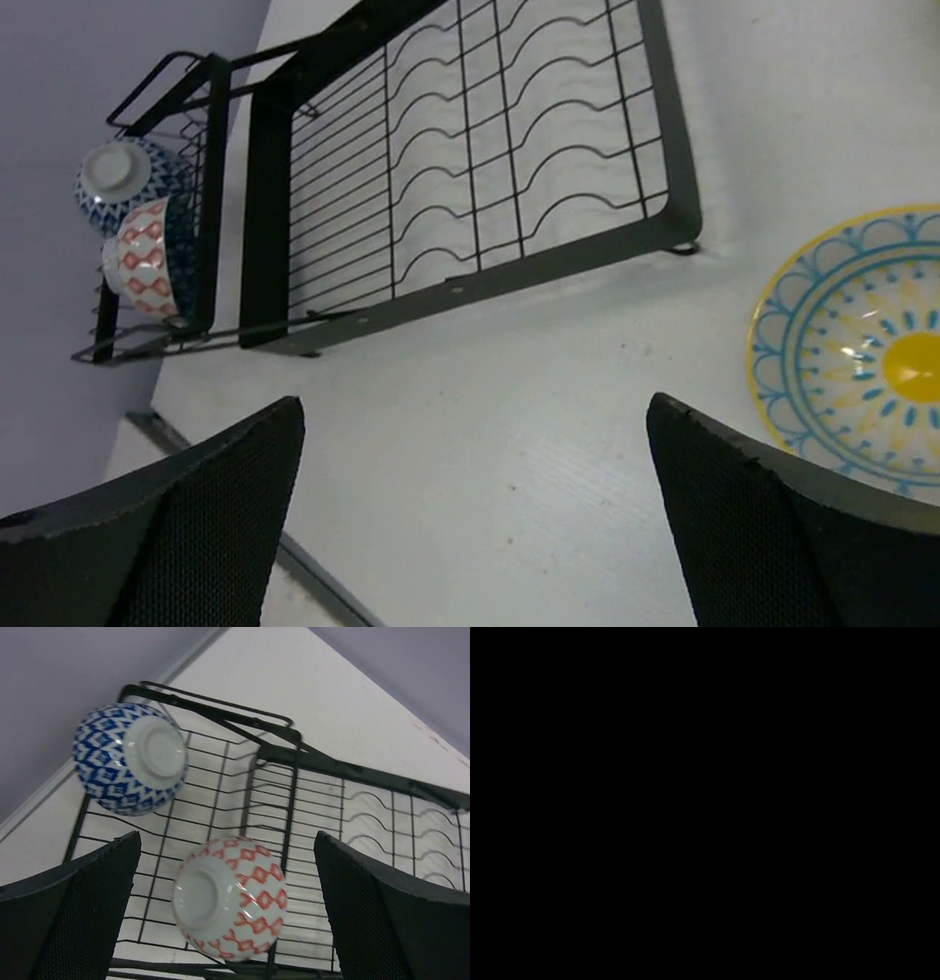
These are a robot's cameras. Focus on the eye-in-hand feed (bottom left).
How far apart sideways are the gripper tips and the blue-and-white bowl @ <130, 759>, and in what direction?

left by 8.4 centimetres

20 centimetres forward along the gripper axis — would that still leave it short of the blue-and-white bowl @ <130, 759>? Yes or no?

no

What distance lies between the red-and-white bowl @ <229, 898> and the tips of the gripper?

9.4 centimetres

